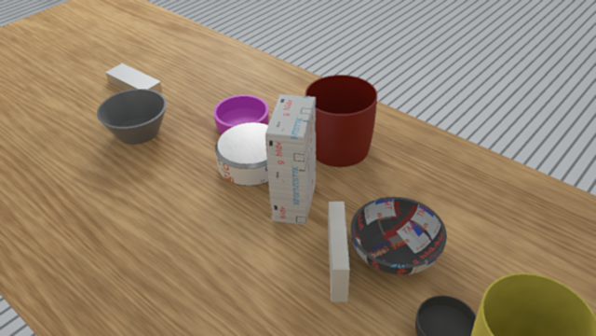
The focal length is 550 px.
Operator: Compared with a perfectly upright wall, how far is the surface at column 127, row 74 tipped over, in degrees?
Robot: 90
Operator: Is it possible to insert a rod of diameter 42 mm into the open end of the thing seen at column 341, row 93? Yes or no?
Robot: Yes.
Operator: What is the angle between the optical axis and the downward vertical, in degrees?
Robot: 49
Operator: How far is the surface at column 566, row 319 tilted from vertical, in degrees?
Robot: 1
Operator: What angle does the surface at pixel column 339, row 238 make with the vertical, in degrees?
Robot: 90
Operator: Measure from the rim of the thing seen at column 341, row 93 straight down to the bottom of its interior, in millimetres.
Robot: 74
